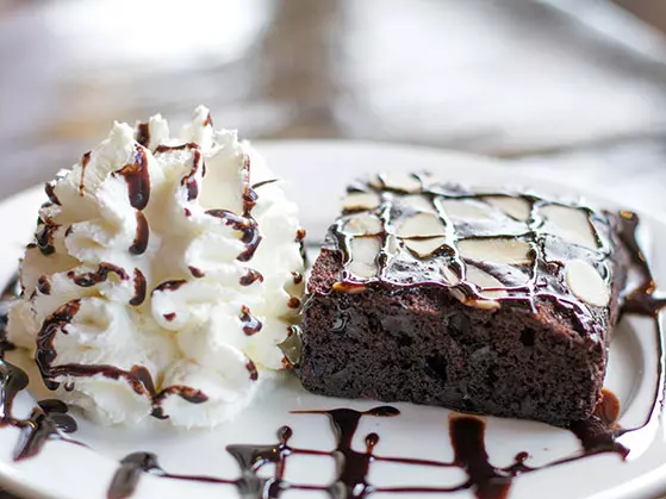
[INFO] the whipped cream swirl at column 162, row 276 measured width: 7.1 cm
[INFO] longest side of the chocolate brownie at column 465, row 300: 7.3 cm
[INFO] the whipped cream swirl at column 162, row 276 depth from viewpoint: 29.9 cm
